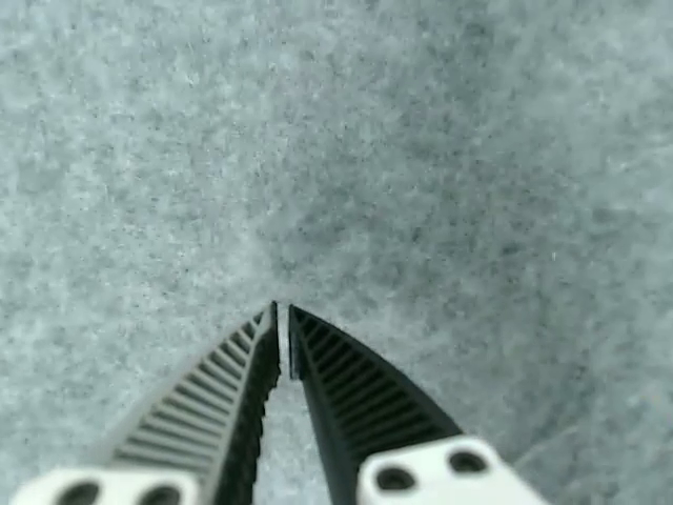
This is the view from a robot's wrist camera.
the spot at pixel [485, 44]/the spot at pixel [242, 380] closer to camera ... spot at pixel [242, 380]
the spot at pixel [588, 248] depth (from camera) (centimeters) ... 14.0
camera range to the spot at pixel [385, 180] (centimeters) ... 14.0
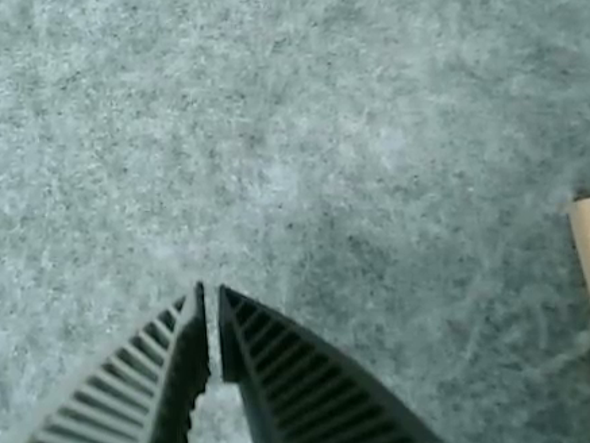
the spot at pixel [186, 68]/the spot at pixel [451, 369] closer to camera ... spot at pixel [451, 369]
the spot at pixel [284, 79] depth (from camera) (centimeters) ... 16.9
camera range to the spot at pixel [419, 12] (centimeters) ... 16.6
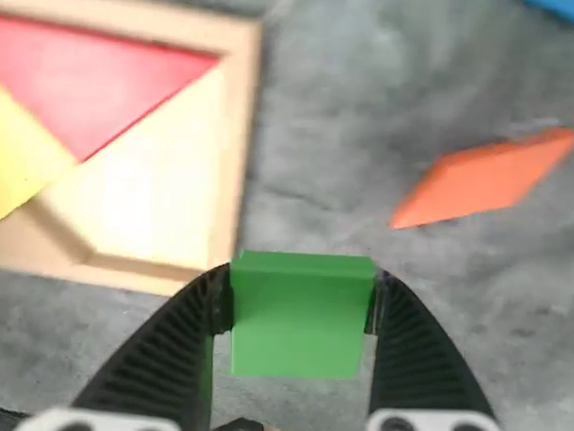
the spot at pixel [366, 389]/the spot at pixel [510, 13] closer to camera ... spot at pixel [510, 13]
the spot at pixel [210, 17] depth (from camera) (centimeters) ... 14.3
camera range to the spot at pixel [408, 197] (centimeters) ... 18.0
